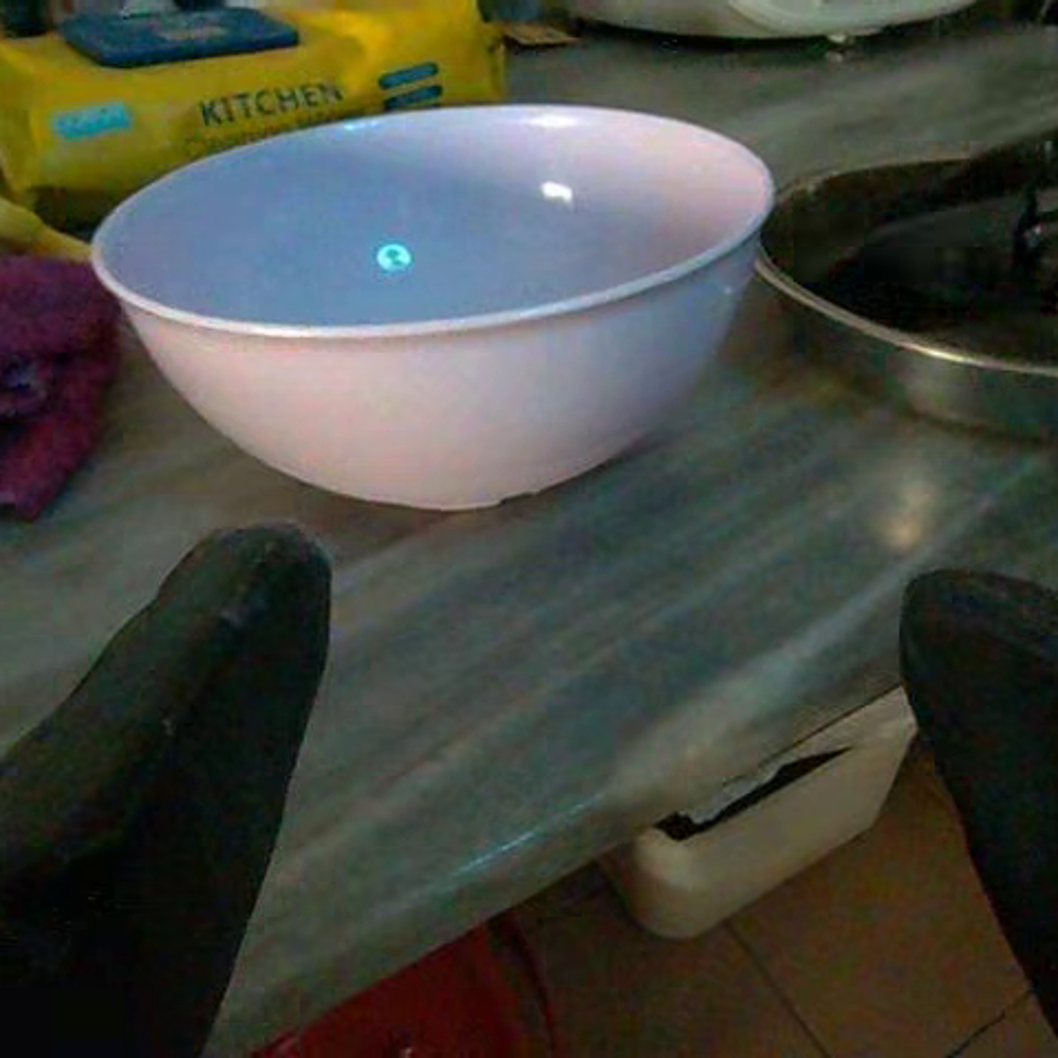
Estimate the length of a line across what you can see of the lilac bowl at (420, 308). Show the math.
Physical size: about 11.3 cm
Opposite edges: (122, 308), (735, 308)
Apparent size = 735 - 122 = 613 px
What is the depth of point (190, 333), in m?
0.151
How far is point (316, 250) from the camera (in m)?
0.234
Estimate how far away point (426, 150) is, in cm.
25.0
